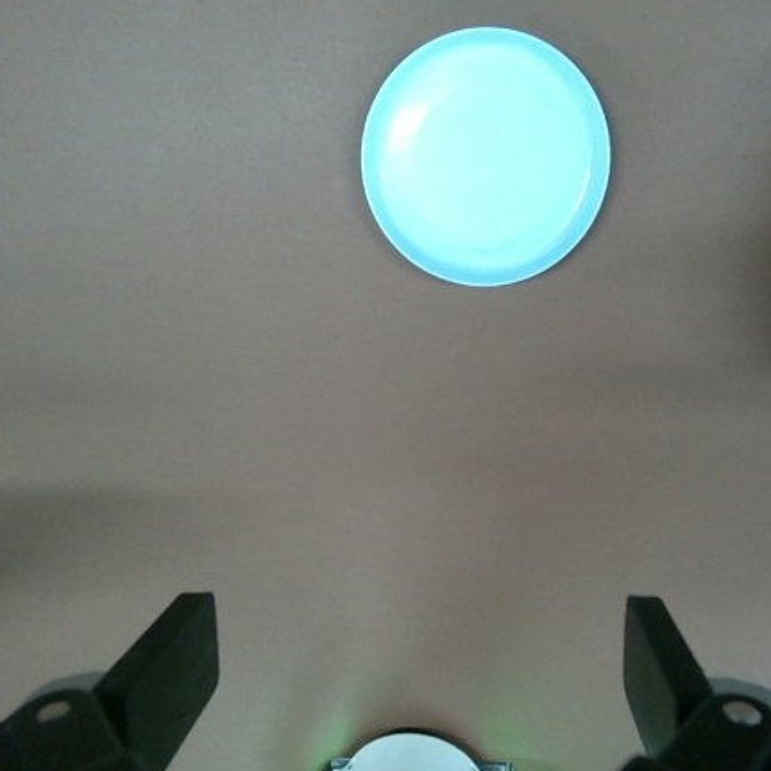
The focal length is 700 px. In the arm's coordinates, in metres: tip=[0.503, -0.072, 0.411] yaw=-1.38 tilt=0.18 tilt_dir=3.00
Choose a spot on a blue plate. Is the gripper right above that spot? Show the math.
Blue plate: at (487, 133)
Spot straight below the gripper: (480, 319)
Gap right in the picture ≈ 0.008 m
Gap up in the picture ≈ 0.145 m
Picture right, in the arm's axes = (cos(yaw), sin(yaw)) = (cos(-1.38), sin(-1.38)) = (0.190, -0.982)
Picture up, in the arm's axes = (-sin(yaw), cos(yaw)) = (0.982, 0.190)
Move = gap right × picture right + gap up × picture up = 0.008 × (0.190, -0.982) + 0.145 × (0.982, 0.190) = (0.144, 0.020) m
Target = tip + move = (0.503, -0.072) + (0.144, 0.020) = (0.647, -0.052) m
Distance to move = √(0.144² + 0.020²) = 0.145 m
Lined up (within 0.02 m)? 0.145 ≥ 0.02, so no
